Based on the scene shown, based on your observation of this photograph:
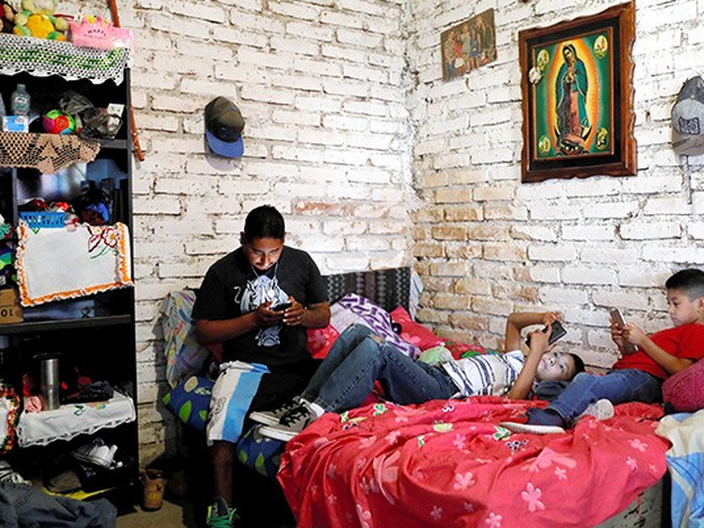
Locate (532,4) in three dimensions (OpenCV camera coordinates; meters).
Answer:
(1.02, -1.46, 3.60)

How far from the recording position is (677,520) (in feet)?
6.72

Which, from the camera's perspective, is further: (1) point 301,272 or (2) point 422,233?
(2) point 422,233

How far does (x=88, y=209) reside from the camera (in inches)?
124

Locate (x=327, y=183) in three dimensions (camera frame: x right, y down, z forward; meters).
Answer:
(-0.15, -0.51, 4.19)

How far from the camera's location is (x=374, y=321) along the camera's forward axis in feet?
12.5

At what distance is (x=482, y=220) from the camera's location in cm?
399

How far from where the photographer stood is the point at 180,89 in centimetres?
369

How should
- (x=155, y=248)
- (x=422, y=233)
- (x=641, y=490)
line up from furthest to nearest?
1. (x=422, y=233)
2. (x=155, y=248)
3. (x=641, y=490)

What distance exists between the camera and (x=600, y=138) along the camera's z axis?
128 inches

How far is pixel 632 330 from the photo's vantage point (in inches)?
106

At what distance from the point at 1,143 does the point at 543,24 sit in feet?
8.97

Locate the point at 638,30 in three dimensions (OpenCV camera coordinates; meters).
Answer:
(1.40, -1.13, 3.09)

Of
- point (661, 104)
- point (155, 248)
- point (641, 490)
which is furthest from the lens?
point (155, 248)

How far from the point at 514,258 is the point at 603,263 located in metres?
0.60

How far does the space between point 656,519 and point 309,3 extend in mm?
3396

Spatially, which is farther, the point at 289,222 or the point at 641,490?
the point at 289,222

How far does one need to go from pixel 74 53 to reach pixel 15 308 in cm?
113

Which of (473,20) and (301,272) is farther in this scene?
(473,20)

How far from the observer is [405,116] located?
4511 millimetres

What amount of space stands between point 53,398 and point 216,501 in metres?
0.87

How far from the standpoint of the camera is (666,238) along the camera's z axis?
3.02m

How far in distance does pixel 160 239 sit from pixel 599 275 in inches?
92.1
